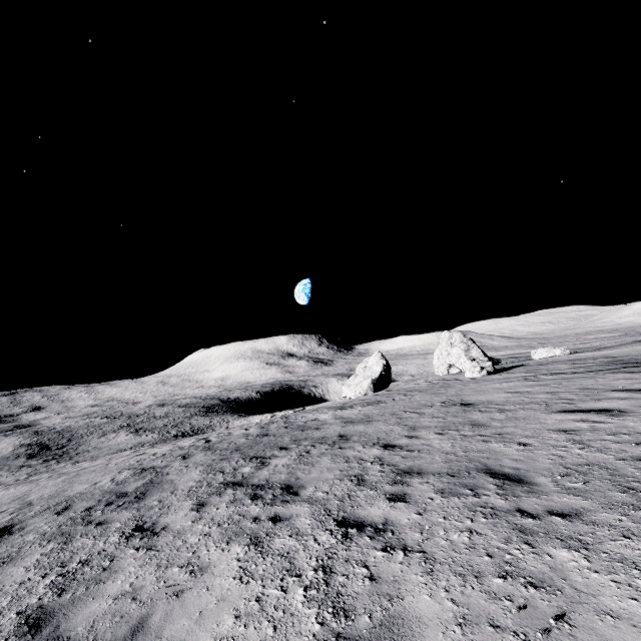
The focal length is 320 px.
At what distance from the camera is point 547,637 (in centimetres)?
259

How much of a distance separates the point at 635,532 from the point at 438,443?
4672 millimetres

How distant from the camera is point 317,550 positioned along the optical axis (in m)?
4.18

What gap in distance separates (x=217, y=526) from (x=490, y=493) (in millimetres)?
4574

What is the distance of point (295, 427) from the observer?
15.1 meters

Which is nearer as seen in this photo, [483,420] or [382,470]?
[382,470]

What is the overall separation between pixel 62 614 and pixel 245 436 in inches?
445

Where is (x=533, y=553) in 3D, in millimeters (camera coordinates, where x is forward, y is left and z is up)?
(3543, -2353, -2574)

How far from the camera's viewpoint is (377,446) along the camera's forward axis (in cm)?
886

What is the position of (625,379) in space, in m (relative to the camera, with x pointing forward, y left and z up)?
(12.25, -11.66, -2.24)

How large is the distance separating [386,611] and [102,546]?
17.2 ft

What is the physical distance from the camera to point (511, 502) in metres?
4.64

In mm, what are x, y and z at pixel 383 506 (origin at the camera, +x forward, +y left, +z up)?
(5176, -1011, -3000)

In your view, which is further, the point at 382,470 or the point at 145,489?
the point at 145,489

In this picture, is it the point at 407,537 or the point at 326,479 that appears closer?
the point at 407,537

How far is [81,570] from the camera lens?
194 inches

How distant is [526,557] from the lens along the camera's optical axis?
3.50 metres

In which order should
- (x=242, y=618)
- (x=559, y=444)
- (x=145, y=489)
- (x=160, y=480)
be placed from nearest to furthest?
(x=242, y=618), (x=559, y=444), (x=145, y=489), (x=160, y=480)

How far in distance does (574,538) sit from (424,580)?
1.84 m

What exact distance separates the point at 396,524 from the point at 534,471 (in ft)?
9.35

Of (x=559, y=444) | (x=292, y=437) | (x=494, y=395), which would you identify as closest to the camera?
(x=559, y=444)

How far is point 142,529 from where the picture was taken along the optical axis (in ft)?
19.8

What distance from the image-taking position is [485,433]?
8328 mm
